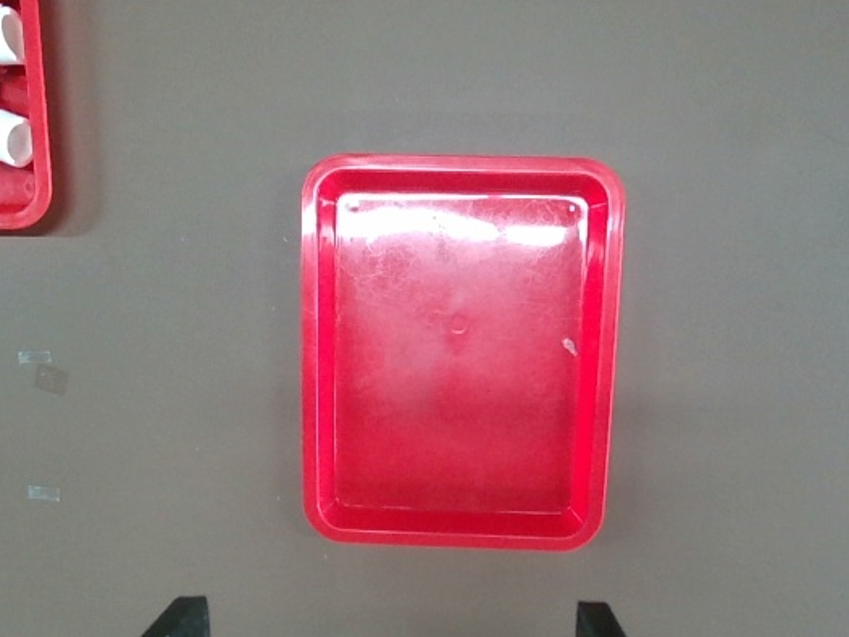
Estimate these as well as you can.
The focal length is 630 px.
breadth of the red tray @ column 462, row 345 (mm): 265
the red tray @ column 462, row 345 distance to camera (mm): 556
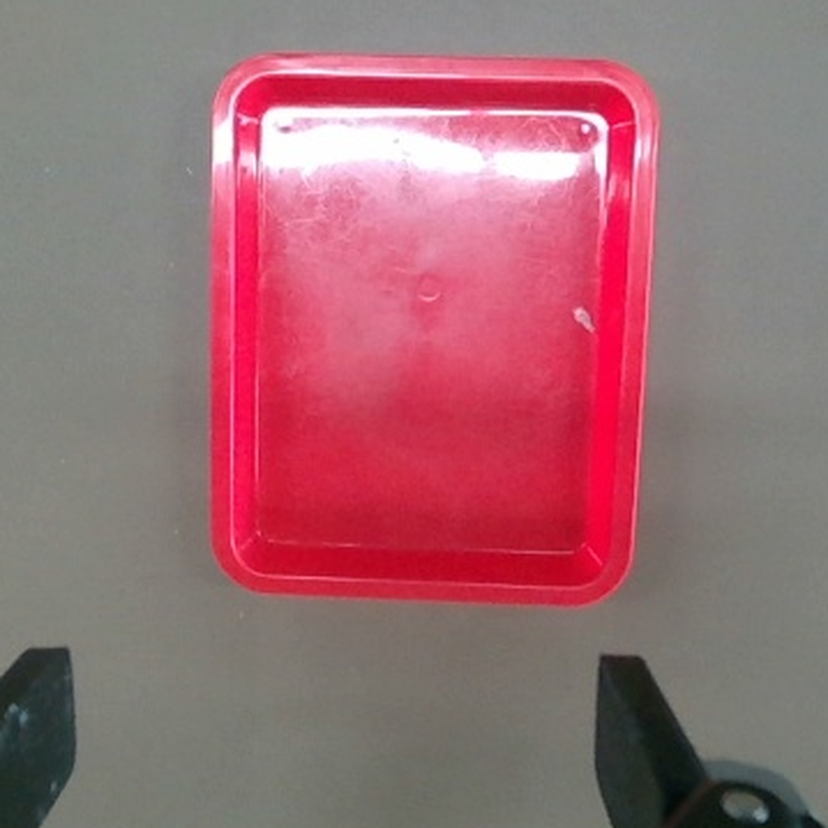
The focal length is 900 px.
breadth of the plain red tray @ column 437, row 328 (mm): 266
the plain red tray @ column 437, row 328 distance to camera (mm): 572
